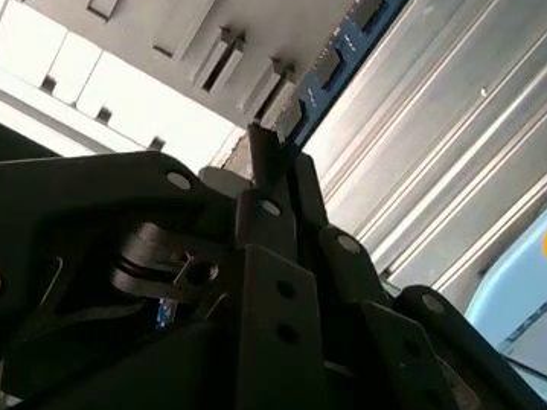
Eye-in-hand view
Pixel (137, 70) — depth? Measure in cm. 37.8 cm
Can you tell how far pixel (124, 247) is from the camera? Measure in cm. 11.0 cm
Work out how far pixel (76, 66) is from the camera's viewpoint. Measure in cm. 37.5 cm
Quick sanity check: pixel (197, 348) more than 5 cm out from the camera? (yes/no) yes
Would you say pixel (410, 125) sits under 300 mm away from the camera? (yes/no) no
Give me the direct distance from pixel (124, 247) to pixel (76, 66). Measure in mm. 297 mm
